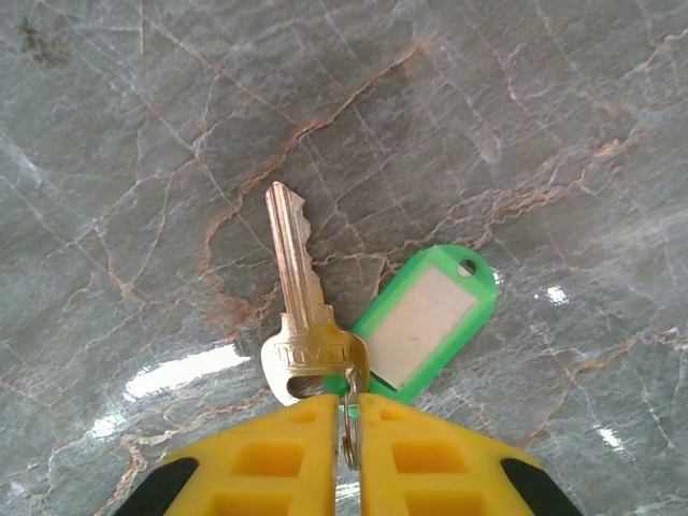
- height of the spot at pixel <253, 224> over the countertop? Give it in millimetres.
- It's 0 mm up.
